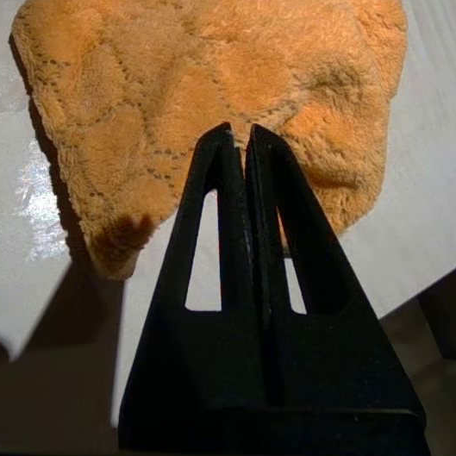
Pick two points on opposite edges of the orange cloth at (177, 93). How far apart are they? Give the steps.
True size ≈ 15.4 cm
Endpoints: (43, 123), (405, 44)
Size in the image = √((405 - 43)² + (123 - 44)²) = 371 px
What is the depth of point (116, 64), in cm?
20.8
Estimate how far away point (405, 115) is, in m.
0.30
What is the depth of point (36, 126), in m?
0.23
